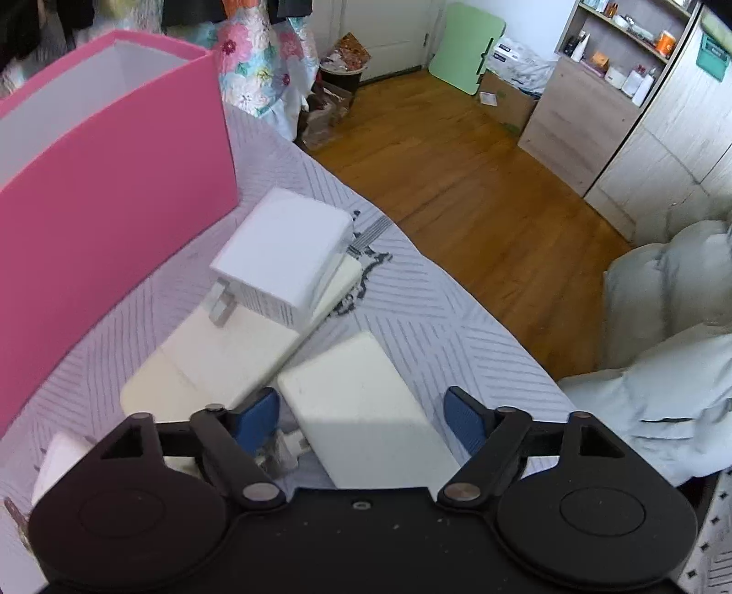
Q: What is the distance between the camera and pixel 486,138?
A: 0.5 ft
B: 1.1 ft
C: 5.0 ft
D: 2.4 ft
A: C: 5.0 ft
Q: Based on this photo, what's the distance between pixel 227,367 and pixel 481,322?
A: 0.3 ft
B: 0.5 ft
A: B: 0.5 ft
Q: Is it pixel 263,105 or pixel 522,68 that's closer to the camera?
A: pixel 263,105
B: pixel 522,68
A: A: pixel 263,105
